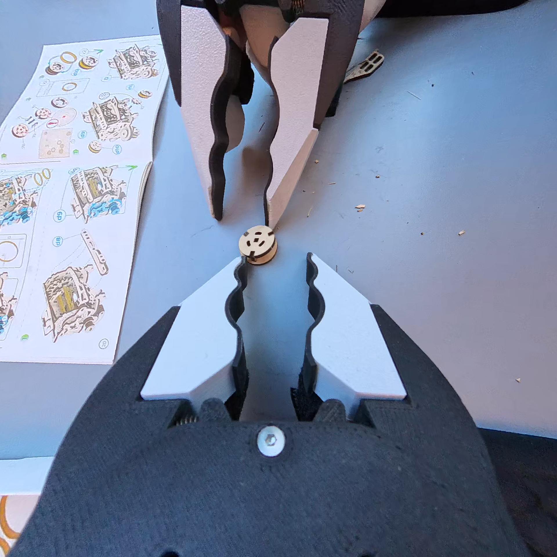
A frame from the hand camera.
point column 17, row 10 camera depth: 0.264 m
depth to point column 12, row 213: 0.179 m
point column 12, row 213 ↔ the open instruction booklet at column 69, row 195 distance: 0.045 m
nearest to cam (the small round wooden disc at column 258, row 245|the open instruction booklet at column 69, row 195): the small round wooden disc
further back: point column 42, row 180 or point column 475, row 383: point column 42, row 180
